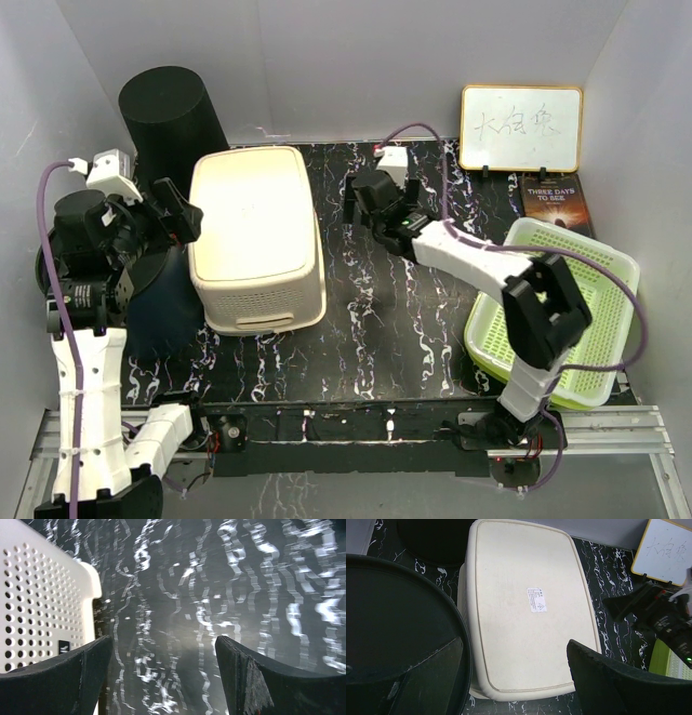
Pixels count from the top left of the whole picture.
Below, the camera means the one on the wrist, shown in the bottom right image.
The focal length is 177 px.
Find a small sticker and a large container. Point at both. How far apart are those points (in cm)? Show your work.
Small sticker: at (536, 599), depth: about 31.9 cm
Large container: at (509, 568), depth: about 32.1 cm
Gap across the image: about 7.5 cm
Depth gap = 32.1 - 31.9 = 0.2 cm
Distance = sqrt(gap across the image^2 + depth gap^2) = sqrt(7.5^2 + 0.2^2) = 7.5 cm
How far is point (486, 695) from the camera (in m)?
0.255
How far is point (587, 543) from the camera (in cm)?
70.0
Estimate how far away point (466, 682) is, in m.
0.195
